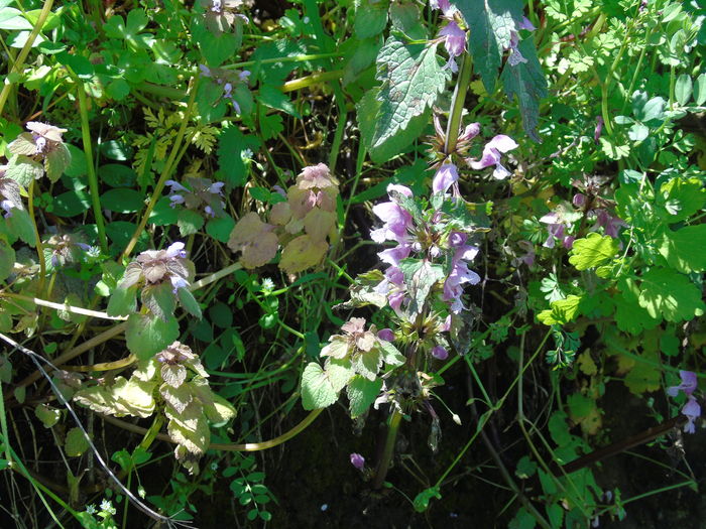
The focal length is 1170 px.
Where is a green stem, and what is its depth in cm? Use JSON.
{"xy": [164, 172], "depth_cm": 49.8}
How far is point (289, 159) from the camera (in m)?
0.572
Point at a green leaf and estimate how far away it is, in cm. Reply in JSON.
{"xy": [405, 85], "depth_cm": 42.3}
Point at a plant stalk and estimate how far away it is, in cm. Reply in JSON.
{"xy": [387, 449], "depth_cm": 52.9}
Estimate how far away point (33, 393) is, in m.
0.499
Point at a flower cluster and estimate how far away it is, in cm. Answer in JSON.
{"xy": [422, 248], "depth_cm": 42.5}
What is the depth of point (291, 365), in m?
0.533
